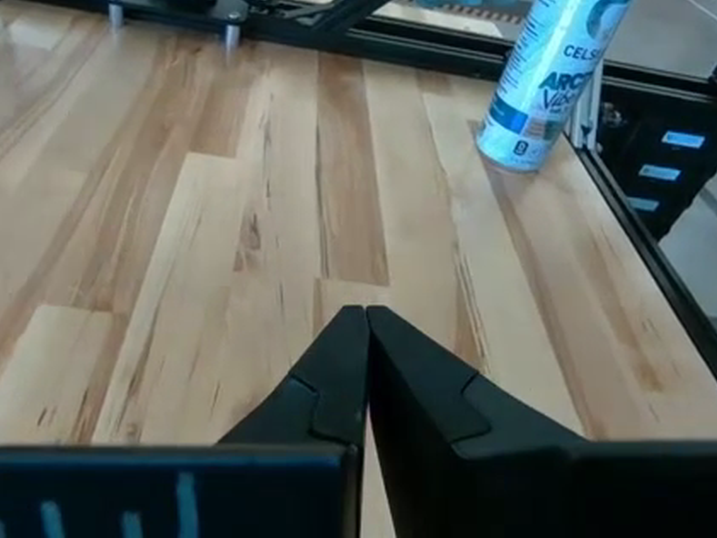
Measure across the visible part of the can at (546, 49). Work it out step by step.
True size ≈ 5.4 cm
Opposite edges: (520, 36), (591, 72)
Size in the image = sqrt((591 - 520)^2 + (72 - 36)^2) = 80 px
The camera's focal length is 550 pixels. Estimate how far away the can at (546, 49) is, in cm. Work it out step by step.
Distance from the camera = focal length * true size / size in the image = 550 * 5.4 / 80 = 37.1 cm
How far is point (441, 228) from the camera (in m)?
0.361
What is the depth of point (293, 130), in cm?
42.1
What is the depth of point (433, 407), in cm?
6.6
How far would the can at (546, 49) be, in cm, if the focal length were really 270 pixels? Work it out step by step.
Distance from the camera = focal length * true size / size in the image = 270 * 5.4 / 80 = 18.2 cm
